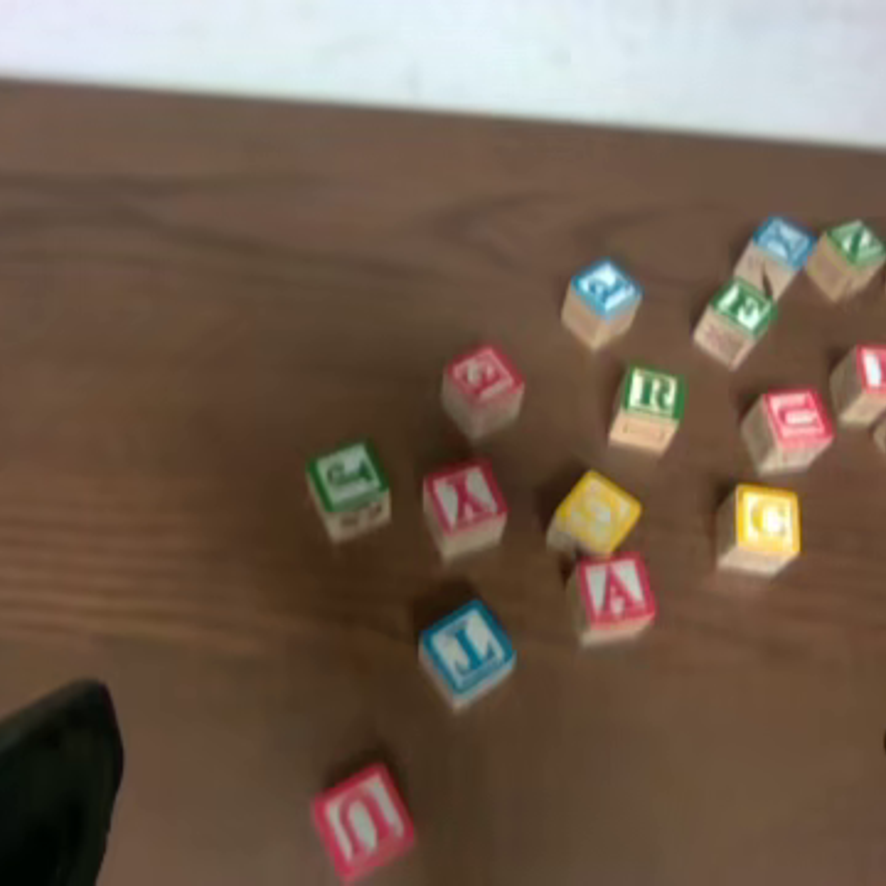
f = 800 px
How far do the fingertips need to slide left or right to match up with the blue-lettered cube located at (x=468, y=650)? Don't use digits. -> Twelve millimetres to the left
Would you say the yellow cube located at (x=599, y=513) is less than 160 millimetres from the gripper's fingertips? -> No
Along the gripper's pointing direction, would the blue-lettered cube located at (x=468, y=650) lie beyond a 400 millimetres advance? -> No
